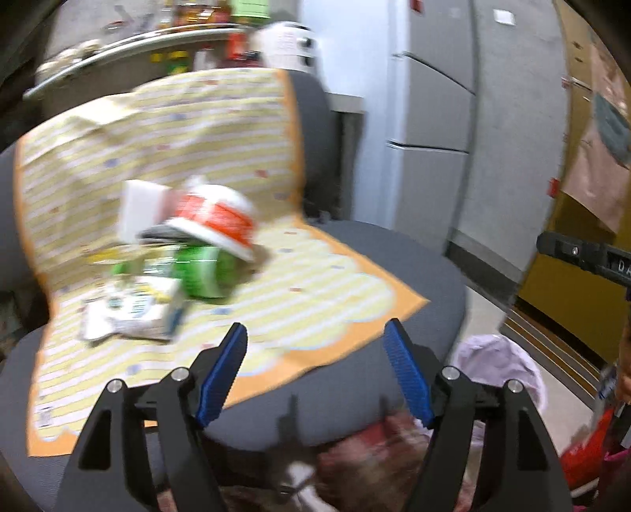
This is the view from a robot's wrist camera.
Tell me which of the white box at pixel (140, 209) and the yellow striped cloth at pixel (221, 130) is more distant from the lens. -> the yellow striped cloth
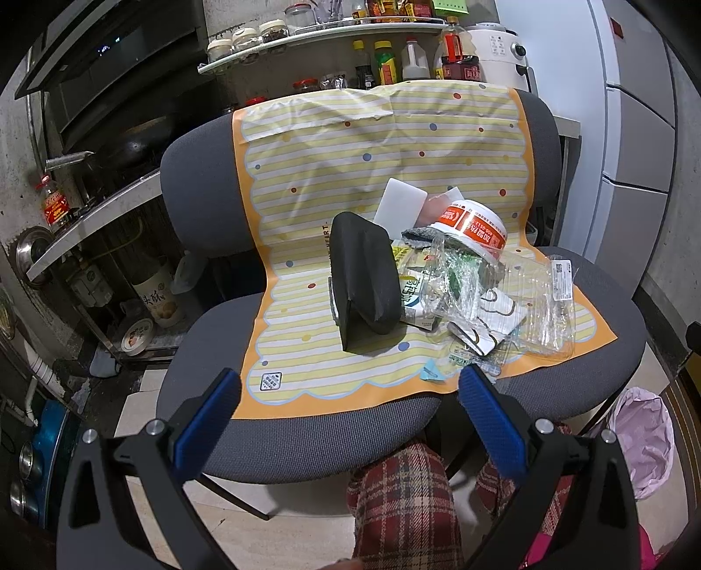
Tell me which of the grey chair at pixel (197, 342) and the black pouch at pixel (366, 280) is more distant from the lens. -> the grey chair
